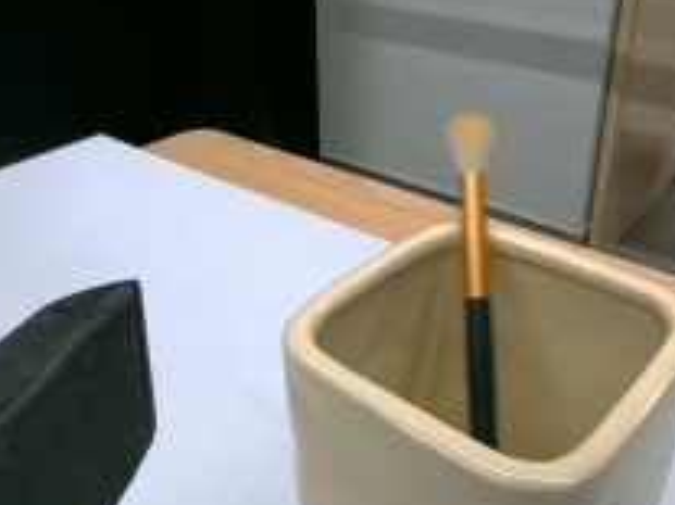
### Depth reading at the brush at 474,304? Give it in centimeters. Roughly is fine.
18 cm

### which is nearer, the surface at 363,483 or the surface at 415,223
The surface at 363,483

### Depth to the surface at 138,483, please. Give it in centimeters. Roughly is fine.
27 cm

### What is the Euclidean distance between the surface at 282,464 and the brush at 474,304? Give it in centimeters. Roughly is fine.
12 cm

### Need depth of the surface at 337,480 from the camera. Give it in centimeters. Roughly is fine.
16 cm

### what is distance of the surface at 282,464 to the camera
Give it in centimeters. Roughly is fine.
27 cm

### In this picture, how far from the camera is the surface at 611,17? Give it in centimeters. Roughly is fine.
125 cm

